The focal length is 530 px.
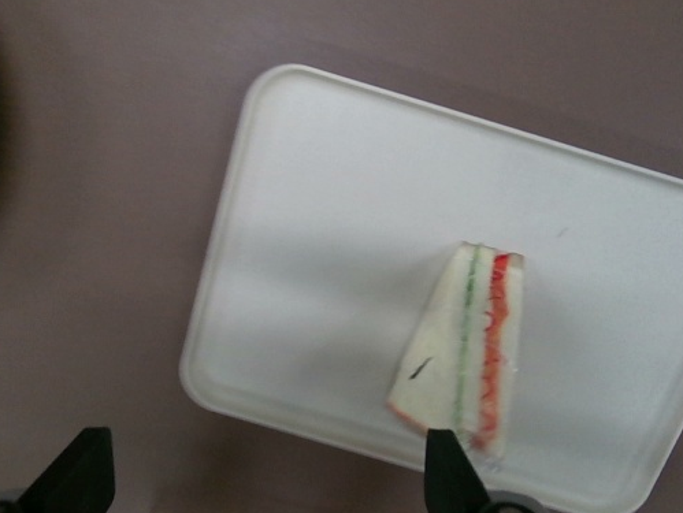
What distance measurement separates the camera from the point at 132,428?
427 mm

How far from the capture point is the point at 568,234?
1.283 ft

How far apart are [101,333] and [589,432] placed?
0.39 meters

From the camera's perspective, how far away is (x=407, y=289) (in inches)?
15.77

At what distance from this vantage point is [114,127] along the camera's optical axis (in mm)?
376

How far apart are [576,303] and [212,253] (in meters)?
0.27

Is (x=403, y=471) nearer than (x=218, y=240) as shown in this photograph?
No

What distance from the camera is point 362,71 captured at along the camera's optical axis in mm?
368

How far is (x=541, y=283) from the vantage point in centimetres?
39.9

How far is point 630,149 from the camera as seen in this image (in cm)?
37.9

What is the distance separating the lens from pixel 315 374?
1.365ft

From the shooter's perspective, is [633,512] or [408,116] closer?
[408,116]

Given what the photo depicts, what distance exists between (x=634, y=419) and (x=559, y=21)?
0.30 m

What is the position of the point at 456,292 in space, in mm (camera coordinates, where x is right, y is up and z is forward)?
(78, -24, 368)

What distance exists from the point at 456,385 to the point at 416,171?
150 millimetres

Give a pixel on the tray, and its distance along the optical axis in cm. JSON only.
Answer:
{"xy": [323, 246], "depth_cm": 39.4}

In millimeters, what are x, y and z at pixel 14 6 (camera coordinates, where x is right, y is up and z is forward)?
(-227, 174, 357)

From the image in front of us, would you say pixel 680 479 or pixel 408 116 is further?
pixel 680 479
